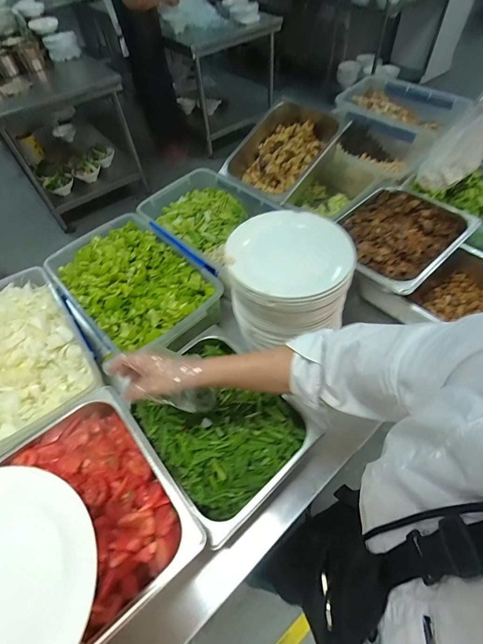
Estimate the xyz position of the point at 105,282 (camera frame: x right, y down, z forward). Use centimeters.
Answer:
(-30.8, -8.9, 73.2)

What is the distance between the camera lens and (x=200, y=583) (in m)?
0.541

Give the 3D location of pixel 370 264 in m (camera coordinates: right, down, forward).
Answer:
(0.279, -0.123, 0.698)

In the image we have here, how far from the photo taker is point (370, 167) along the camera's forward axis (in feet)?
2.769

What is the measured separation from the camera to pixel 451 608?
199mm

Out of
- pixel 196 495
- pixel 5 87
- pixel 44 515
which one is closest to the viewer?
pixel 44 515

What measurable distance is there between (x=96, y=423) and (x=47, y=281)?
388 mm

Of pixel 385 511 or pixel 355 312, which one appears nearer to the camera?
pixel 385 511

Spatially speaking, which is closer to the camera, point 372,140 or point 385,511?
point 385,511

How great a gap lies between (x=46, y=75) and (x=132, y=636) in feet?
7.799

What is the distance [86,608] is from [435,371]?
396mm

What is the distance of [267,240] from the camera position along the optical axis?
60.5 cm

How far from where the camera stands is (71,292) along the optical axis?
2.453 feet

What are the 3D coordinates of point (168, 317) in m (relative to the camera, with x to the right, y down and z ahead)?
(-0.155, -0.010, 0.687)

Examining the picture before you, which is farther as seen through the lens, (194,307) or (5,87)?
(5,87)

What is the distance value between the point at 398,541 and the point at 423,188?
783mm

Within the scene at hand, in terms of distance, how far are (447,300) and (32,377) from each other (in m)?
0.949

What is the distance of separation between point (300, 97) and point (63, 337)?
1.615m

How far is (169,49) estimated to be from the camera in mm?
1809

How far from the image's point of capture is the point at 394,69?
0.976 meters

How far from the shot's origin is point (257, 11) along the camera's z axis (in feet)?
4.546

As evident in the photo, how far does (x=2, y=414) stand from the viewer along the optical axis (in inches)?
25.63

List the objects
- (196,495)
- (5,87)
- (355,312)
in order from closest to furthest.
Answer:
1. (196,495)
2. (355,312)
3. (5,87)
